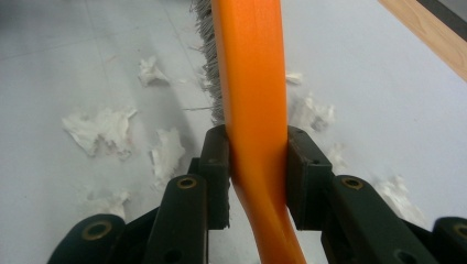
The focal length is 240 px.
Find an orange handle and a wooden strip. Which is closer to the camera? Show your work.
Orange handle: at (247, 19), depth ≈ 7.9 cm
Wooden strip: at (448, 45), depth ≈ 34.8 cm
Compare the depths: 7.9 < 34.8
Answer: orange handle
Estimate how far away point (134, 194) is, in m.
0.20
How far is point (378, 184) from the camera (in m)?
0.22
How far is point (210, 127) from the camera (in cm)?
23.8
